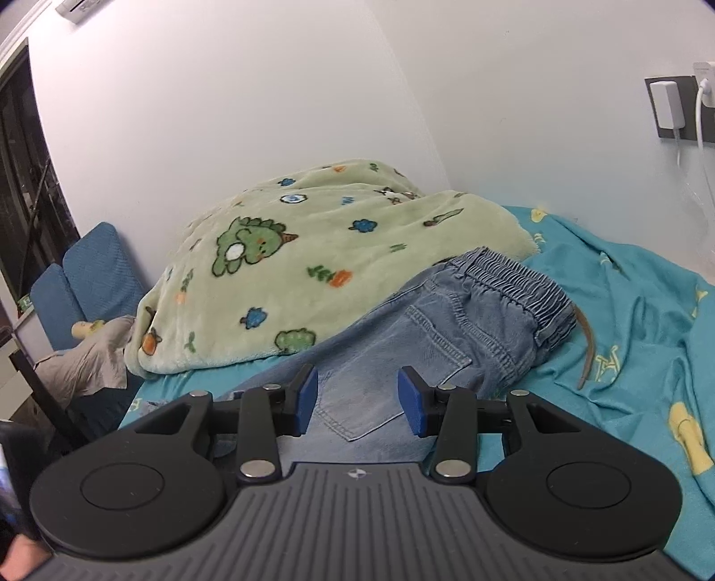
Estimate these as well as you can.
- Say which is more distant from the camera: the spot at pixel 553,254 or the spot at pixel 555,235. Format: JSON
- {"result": "spot at pixel 555,235"}
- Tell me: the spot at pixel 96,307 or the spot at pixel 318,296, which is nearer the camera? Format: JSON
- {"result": "spot at pixel 318,296"}
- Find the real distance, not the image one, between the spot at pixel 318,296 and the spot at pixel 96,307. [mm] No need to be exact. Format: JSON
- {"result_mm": 1106}
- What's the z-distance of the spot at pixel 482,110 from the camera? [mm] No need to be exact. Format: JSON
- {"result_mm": 683}
